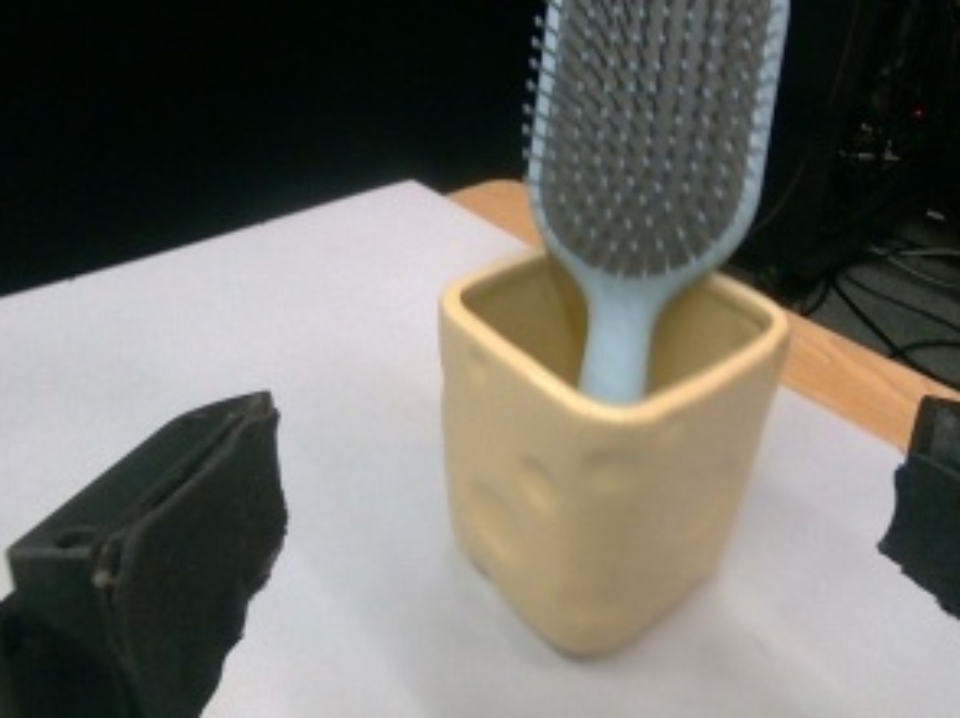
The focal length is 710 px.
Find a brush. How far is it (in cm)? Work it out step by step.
Pixel: (657, 135)
Opposite edges: (527, 180), (757, 209)
Apparent size = sqrt((757 - 527)^2 + (209 - 180)^2) = 232 px
True size ≈ 6.6 cm
Depth = focal length * true size / apparent size = 710 * 6.6 / 232 = 20.2 cm
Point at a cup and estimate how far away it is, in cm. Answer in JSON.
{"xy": [608, 491], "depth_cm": 18.2}
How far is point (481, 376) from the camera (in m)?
0.197
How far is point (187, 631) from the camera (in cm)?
6.7
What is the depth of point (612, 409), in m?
0.170
